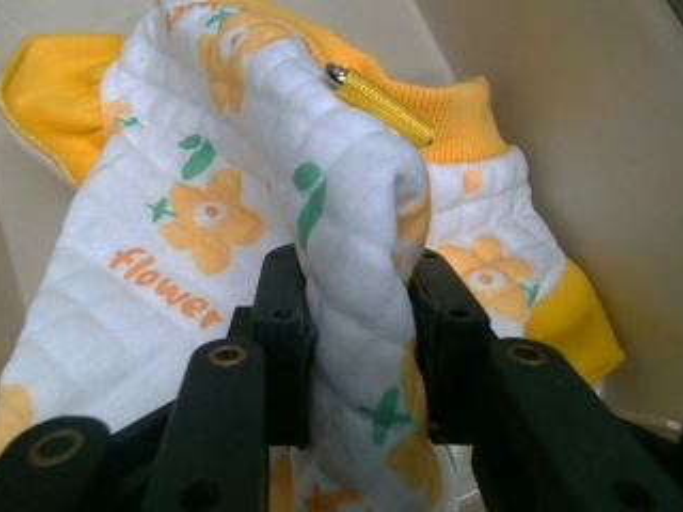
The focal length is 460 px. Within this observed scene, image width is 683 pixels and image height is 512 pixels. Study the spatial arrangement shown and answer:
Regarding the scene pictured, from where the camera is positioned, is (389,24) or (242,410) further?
(389,24)

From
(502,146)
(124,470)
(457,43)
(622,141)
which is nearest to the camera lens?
(124,470)

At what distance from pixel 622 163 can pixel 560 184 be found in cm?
2.3

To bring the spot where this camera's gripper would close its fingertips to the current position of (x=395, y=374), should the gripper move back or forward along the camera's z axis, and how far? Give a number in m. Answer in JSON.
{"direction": "back", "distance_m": 0.040}

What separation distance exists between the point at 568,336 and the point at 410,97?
8.7cm

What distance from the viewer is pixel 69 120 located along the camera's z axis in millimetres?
140

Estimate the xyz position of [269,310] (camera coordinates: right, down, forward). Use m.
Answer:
(-0.012, 0.009, 0.077)

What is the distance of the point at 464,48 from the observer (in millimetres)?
169

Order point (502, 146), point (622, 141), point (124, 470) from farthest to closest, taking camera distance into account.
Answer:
point (502, 146)
point (622, 141)
point (124, 470)

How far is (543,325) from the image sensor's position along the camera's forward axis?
0.142 m

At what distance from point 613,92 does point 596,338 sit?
0.073 meters

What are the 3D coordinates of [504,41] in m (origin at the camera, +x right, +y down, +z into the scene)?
(0.051, -0.067, 0.149)

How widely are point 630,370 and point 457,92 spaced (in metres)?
0.100

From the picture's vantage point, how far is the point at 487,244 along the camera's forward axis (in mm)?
138

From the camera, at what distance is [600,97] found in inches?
4.94

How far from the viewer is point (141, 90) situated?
0.136 m

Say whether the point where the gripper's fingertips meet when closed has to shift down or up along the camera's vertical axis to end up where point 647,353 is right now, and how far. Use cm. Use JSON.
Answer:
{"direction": "down", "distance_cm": 2.1}

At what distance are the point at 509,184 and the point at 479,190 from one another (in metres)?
0.011

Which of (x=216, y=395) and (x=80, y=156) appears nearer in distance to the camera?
(x=216, y=395)

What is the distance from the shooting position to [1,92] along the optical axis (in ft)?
0.452

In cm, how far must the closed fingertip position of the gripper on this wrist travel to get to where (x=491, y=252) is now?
4.9

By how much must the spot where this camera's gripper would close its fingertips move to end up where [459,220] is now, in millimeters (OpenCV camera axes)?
(34, -18, 23)

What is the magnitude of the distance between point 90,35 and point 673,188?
0.180 meters

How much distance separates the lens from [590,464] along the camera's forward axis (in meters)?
0.054

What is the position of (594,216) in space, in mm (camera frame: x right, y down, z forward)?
(74, -12, 142)

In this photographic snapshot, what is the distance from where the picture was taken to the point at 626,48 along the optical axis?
0.375 ft

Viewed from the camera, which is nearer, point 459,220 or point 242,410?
point 242,410
